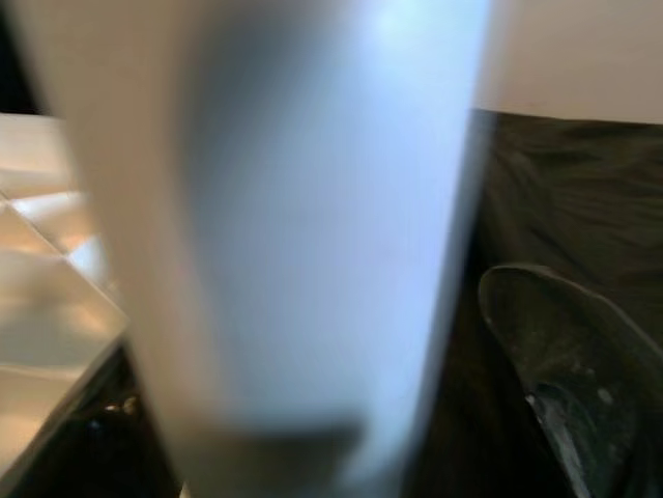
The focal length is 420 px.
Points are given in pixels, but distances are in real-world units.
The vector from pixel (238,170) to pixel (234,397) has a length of 3 centimetres.
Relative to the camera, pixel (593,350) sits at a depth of 6 centimetres.
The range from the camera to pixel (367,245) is 7 centimetres.
